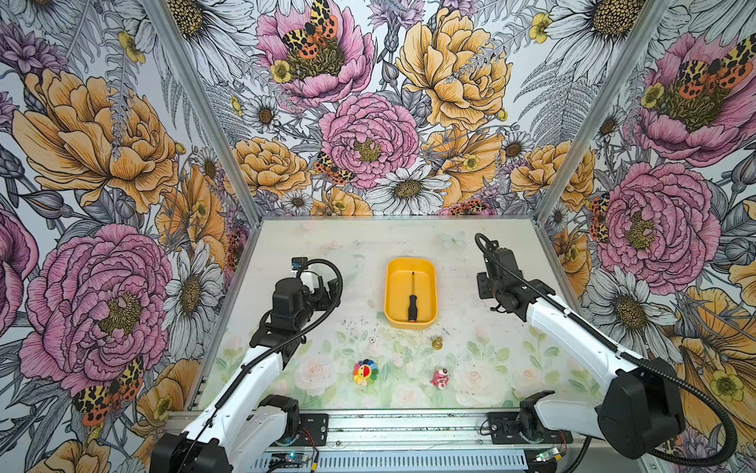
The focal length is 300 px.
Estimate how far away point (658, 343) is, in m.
0.744
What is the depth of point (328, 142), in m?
1.022
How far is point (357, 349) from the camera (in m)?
0.892
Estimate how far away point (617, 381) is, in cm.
41.4
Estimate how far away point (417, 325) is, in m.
0.932
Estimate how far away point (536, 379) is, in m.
0.836
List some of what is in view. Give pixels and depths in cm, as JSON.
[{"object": "rainbow flower toy", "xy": [365, 371], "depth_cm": 83.4}, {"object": "pink strawberry bear toy", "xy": [440, 378], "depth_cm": 79.4}]
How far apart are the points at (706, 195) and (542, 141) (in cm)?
48.5
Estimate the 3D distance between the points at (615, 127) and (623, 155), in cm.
9.7
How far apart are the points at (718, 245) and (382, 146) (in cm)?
88.0
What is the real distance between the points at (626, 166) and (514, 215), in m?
0.475
